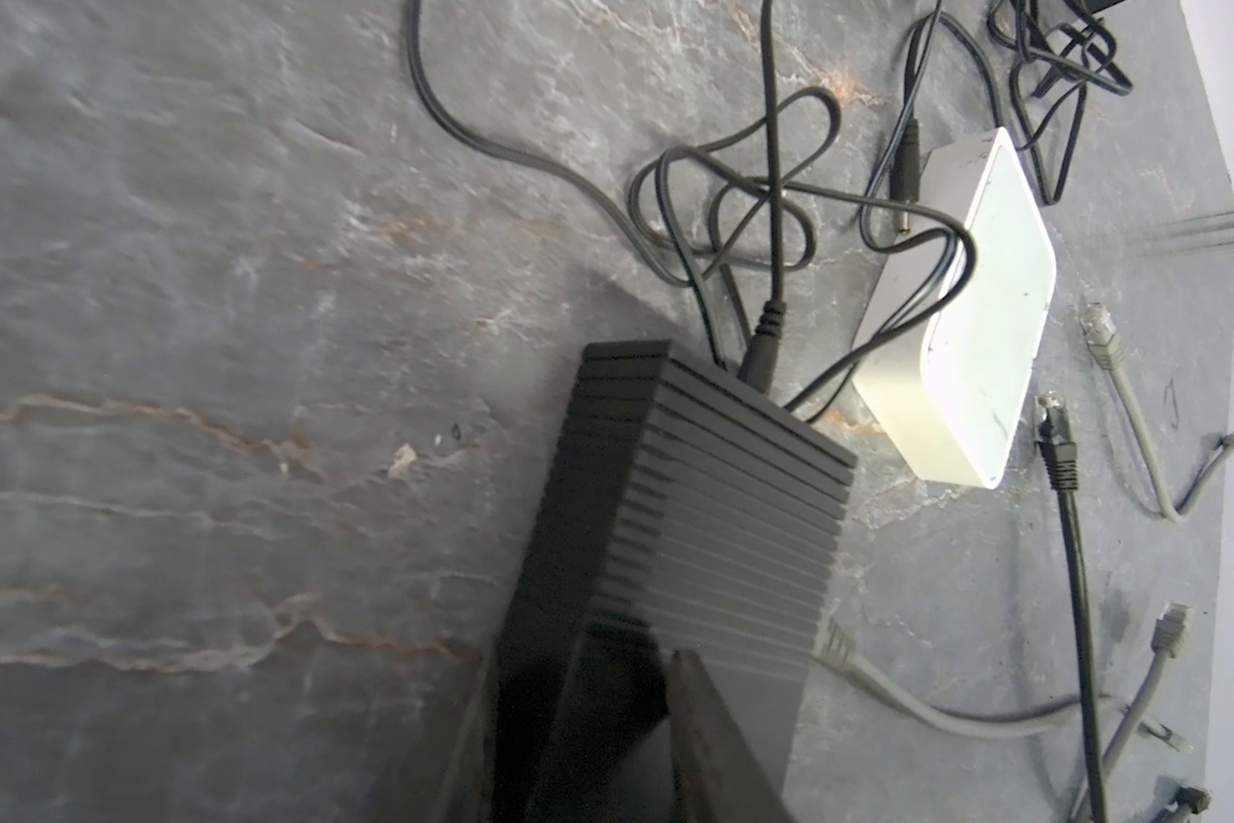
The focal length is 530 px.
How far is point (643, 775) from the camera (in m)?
0.091
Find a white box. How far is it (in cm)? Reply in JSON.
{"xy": [943, 385], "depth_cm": 16.1}
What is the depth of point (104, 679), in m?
0.076
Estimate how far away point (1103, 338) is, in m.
0.292
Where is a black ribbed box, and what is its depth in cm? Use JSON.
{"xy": [691, 513], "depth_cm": 9.9}
